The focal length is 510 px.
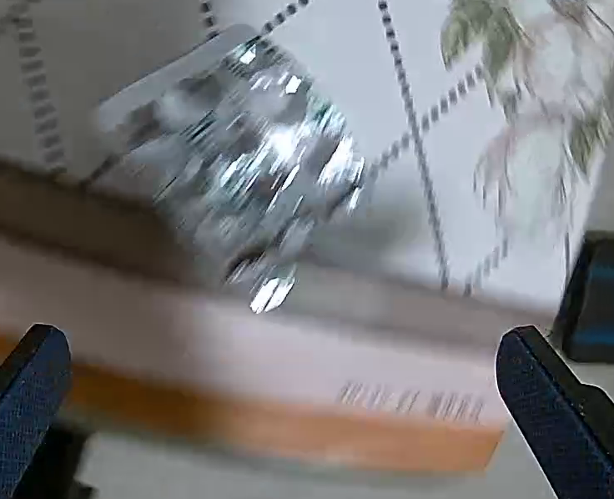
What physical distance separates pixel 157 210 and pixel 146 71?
0.04 meters

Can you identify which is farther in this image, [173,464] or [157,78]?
[173,464]

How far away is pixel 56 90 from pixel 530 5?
0.16m

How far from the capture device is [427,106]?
0.16m

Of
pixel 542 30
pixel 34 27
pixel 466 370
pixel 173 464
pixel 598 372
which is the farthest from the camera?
pixel 598 372

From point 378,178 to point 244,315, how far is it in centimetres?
6.0

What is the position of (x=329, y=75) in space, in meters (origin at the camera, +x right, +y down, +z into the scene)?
(0.007, -0.052, 0.149)

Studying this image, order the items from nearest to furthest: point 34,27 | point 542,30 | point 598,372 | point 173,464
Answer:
point 34,27, point 542,30, point 173,464, point 598,372

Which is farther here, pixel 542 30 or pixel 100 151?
pixel 542 30

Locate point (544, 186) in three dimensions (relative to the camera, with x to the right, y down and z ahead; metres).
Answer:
(0.089, -0.021, 0.176)

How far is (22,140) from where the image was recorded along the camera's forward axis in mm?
132

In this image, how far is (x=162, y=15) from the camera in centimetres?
13.3

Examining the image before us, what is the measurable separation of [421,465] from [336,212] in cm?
11.3

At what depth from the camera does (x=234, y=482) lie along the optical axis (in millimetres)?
994

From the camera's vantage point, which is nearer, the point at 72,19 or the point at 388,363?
the point at 72,19

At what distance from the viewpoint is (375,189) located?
160 mm

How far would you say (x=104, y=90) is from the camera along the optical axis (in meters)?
0.14

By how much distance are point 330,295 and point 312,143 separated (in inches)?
1.93

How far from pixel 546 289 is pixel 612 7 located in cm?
12.0

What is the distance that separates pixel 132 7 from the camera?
131 millimetres

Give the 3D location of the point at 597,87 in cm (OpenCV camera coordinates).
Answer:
(11.7, -6.0, 17.4)

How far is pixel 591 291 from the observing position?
1.01 metres

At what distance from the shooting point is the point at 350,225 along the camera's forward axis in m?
0.16
